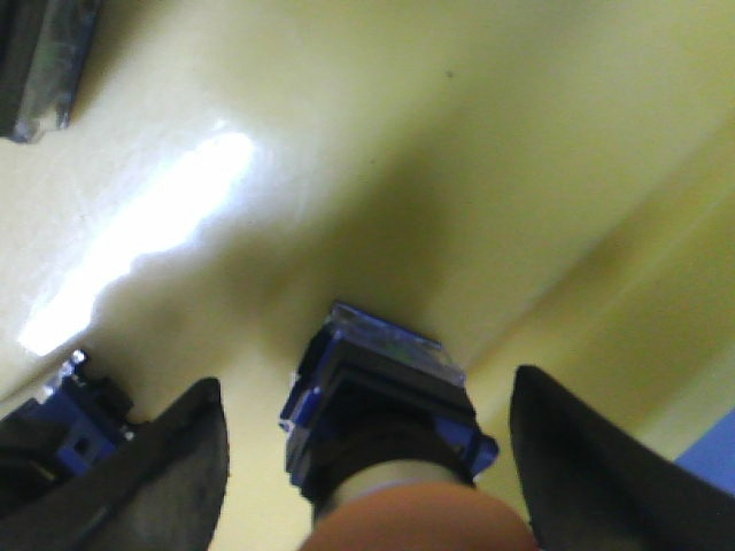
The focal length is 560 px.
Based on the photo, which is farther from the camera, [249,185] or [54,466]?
[249,185]

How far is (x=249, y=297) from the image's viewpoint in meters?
0.146

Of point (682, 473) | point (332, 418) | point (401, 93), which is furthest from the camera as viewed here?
point (401, 93)

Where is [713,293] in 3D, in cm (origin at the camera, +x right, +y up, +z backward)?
(8.5, -0.8, -13.9)

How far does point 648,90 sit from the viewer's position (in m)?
0.141

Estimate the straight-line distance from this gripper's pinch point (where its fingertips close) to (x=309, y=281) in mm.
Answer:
44

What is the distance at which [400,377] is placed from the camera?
11.7 centimetres

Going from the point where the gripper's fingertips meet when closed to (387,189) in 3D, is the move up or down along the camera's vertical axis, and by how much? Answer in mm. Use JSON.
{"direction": "up", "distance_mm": 50}

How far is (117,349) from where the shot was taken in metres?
0.146

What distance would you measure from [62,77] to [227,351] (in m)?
0.074

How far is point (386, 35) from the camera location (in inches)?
5.19

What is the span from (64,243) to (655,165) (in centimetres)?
14.9

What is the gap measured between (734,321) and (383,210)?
86mm

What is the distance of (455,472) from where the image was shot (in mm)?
93

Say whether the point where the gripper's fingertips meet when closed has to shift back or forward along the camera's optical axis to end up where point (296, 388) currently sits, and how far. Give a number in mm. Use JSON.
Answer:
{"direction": "forward", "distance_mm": 21}

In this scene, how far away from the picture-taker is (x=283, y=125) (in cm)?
13.5

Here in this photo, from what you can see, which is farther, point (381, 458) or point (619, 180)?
point (619, 180)

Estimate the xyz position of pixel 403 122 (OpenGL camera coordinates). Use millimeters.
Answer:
(10, 34, -138)

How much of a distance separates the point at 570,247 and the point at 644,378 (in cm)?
3.7

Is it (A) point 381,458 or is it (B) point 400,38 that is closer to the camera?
(A) point 381,458

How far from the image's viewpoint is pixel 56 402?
12.6cm

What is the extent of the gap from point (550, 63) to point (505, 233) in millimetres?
43

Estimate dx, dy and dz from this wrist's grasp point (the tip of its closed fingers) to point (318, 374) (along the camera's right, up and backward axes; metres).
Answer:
(-0.013, 0.008, -0.005)

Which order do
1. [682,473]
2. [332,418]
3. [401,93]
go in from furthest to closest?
[401,93], [332,418], [682,473]

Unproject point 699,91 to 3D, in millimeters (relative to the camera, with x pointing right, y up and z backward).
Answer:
(84, 43, -143)

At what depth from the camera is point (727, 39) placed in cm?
14.0

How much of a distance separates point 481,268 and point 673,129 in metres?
0.059
